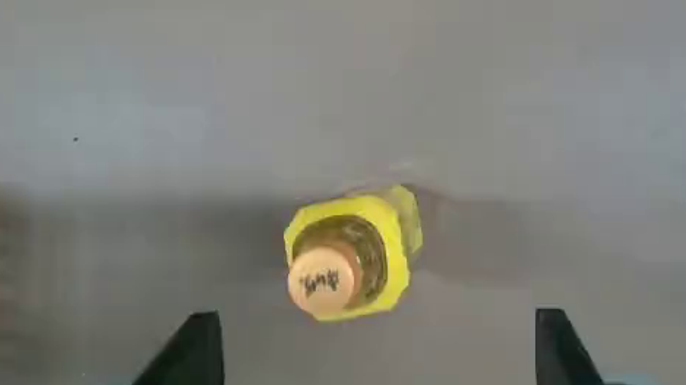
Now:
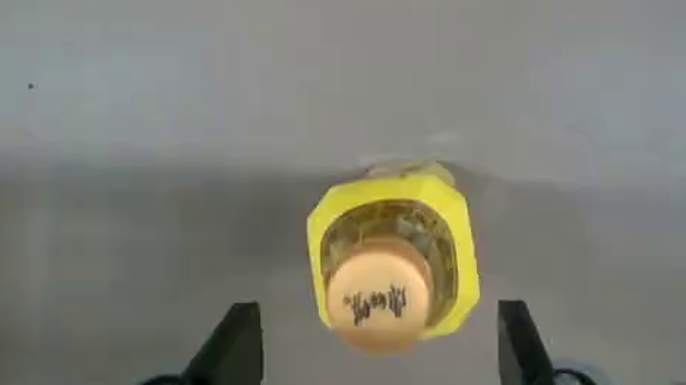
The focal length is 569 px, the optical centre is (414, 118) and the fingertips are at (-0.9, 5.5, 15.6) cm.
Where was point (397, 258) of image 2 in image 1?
[333, 252]
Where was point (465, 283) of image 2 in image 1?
[394, 270]
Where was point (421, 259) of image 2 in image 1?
[354, 254]
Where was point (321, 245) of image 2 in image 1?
[291, 249]
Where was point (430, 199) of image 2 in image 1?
[367, 214]
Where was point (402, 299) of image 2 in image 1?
[336, 279]
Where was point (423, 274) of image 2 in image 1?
[352, 263]
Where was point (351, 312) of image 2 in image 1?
[304, 288]
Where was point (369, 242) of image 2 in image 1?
[316, 244]
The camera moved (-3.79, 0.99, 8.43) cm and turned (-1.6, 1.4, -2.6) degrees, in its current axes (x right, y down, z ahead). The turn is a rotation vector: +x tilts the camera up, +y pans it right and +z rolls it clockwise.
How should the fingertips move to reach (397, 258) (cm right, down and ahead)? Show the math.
Match in image 1: (333, 252)
Lens distortion: small
With the camera's turn undone = (333, 252) rotated by (1.6, -1.4, 2.6) degrees = (314, 232)
Shift in x = 314 - 397 = -83 px
Pixels from centre = 314 - 414 = -100 px
Depth = (focal length * move right - pixels from centre * move ahead) / shift = (569 * (-3.79) - (-100) * 8.43) / (-83) = (-2156.51 - (-843)) / (-83) = -1313.51 / (-83) = 15.8 cm
Right of the camera = (x - centre x) * depth / focal length = (397 - 414) * 15.8 / 569 = -0.5 cm
Down from the camera = (y - centre y) * depth / focal length = (258 - 118) * 15.8 / 569 = 3.9 cm
Offset = (right, down, depth) - fingertips = (-0.5, 3.9, 15.8) - (-0.9, 5.5, 15.6) = (0.4, -1.6, 0.2) cm
Would the fingertips close on that exact spot? maybe
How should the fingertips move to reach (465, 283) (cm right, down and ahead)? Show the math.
Match in image 1: (394, 270)
Lens distortion: small
With the camera's turn undone = (394, 270) rotated by (1.6, -1.4, 2.6) degrees = (374, 252)
Shift in x = 374 - 465 = -91 px
Pixels from centre = 374 - 414 = -40 px
Depth = (focal length * move right - pixels from centre * move ahead) / shift = (569 * (-3.79) - (-40) * 8.43) / (-91) = (-2156.51 - (-337.2)) / (-91) = -1819.31 / (-91) = 20.0 cm
Right of the camera = (x - centre x) * depth / focal length = (465 - 414) * 20.0 / 569 = 1.8 cm
Down from the camera = (y - centre y) * depth / focal length = (283 - 118) * 20.0 / 569 = 5.8 cm
Offset = (right, down, depth) - fingertips = (1.8, 5.8, 20.0) - (-0.9, 5.5, 15.6) = (2.7, 0.3, 4.4) cm
Would the fingertips close on that exact spot? no
